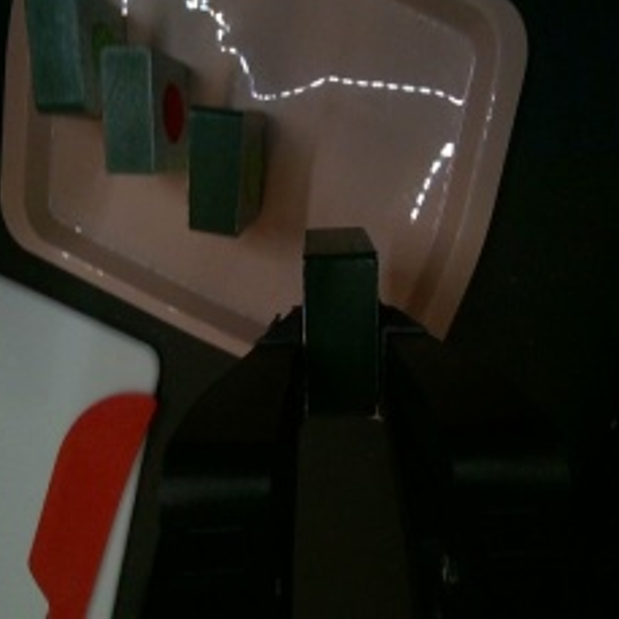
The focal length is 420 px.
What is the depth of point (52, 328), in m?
0.227
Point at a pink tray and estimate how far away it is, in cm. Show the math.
Location: (368, 50)
Opposite edges: (4, 140), (506, 140)
Span in the image = 506 - 4 = 502 px
Actual span ≈ 23.3 cm
Depth = focal length * actual span / span in the image = 420 * 23.3 / 502 = 19.5 cm
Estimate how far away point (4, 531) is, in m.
0.249
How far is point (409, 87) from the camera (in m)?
0.185
